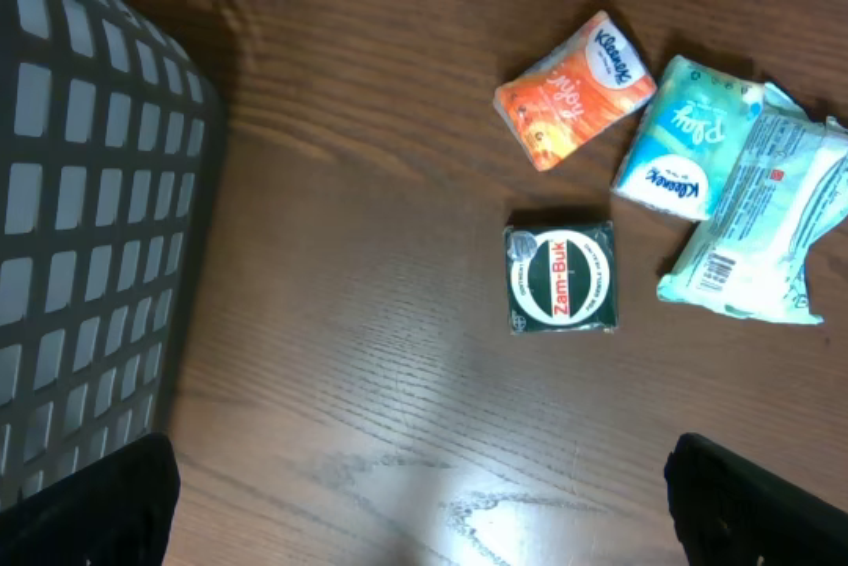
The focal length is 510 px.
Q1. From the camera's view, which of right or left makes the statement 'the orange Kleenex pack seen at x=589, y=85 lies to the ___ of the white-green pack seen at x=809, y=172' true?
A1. Left.

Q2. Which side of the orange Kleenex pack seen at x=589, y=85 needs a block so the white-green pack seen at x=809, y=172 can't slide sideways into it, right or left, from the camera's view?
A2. Right.

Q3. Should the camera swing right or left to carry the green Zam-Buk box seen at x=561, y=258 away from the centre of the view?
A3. Left.

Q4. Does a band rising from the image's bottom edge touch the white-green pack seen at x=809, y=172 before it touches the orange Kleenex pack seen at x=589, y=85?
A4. Yes.

